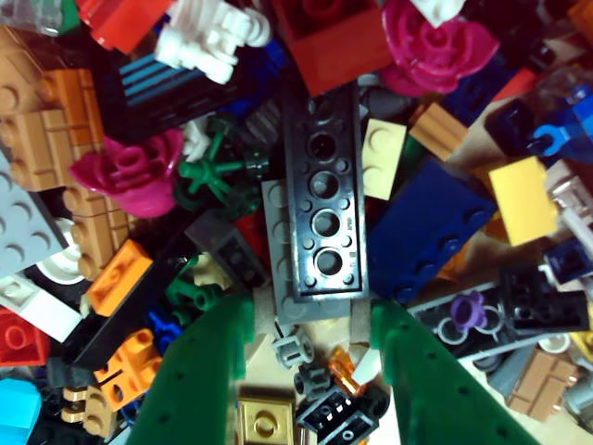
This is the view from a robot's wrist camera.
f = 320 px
1. depth from camera for the spot at (521, 104)
[centimeters] Just the number.
4.7
2. Tell me the distance between the camera and the spot at (510, 387). [centimeters] Just the number.
5.6
3. What's the distance from my viewpoint to the spot at (545, 375) (centimeters)? Just the number.
5.3
